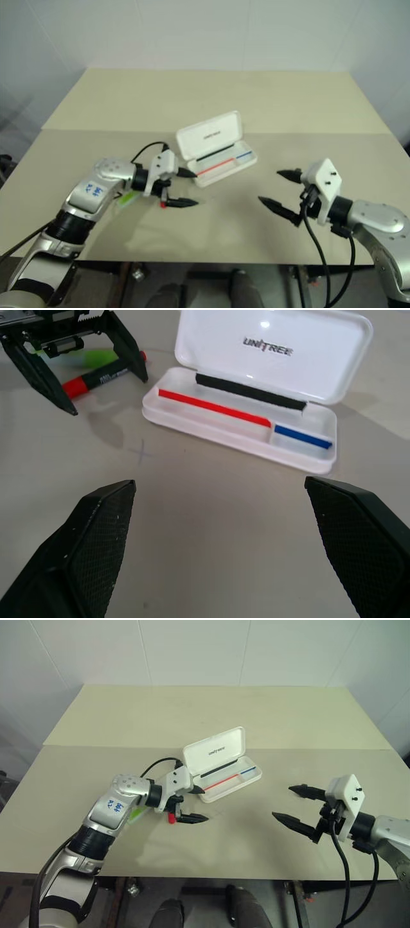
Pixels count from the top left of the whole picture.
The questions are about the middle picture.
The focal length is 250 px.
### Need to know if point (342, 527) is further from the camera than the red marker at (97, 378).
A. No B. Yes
A

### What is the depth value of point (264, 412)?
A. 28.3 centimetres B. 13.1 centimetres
A

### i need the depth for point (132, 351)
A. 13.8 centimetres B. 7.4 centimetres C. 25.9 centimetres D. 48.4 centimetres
C

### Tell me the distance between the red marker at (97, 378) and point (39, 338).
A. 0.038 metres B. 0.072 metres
B

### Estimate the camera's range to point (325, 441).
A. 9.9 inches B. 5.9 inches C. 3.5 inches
A

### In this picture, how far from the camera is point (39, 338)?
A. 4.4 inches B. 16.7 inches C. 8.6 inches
C

